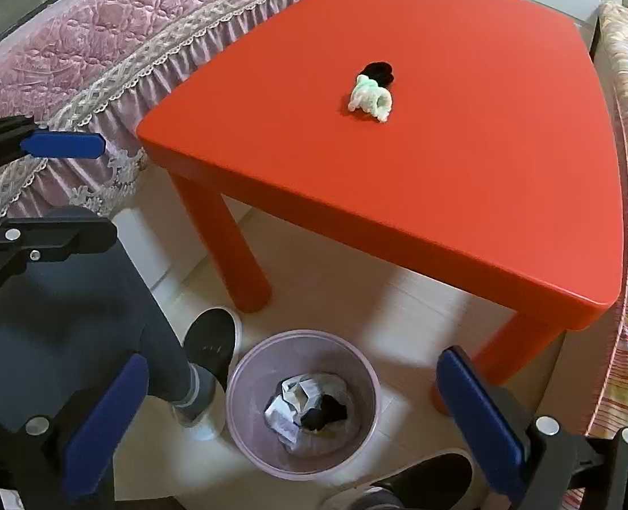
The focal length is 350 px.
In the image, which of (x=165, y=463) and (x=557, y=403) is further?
(x=165, y=463)

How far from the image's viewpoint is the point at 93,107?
37.3 centimetres

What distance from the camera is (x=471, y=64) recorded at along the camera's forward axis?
35.8cm

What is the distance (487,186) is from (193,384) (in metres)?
0.50

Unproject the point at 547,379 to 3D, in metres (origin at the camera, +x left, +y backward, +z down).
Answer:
(-0.475, -0.559, 0.247)

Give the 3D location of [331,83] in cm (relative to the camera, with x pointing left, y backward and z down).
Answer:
(-2.2, -35.5, -18.9)

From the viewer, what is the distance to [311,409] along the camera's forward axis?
0.57 m

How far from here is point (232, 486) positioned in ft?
1.81

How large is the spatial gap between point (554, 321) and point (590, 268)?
5.1 centimetres

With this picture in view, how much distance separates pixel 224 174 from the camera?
310 mm

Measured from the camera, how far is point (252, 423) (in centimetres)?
51.2

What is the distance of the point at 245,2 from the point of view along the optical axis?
0.48 m

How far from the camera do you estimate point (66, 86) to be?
32.7 centimetres

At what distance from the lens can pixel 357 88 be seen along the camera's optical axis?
0.30 meters

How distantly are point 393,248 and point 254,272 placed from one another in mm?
440

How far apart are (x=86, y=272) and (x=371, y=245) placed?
26.1 centimetres

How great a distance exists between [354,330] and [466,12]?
64.5cm

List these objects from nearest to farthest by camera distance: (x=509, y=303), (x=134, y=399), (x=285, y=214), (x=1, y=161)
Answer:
(x=134, y=399) < (x=1, y=161) < (x=509, y=303) < (x=285, y=214)

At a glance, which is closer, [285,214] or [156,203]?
[285,214]

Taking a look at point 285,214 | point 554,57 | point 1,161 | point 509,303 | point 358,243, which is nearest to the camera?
point 1,161

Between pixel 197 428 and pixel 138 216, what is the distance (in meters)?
0.40

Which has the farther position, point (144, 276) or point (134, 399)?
point (144, 276)

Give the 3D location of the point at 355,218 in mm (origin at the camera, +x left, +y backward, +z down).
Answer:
(-31, -261, -27)
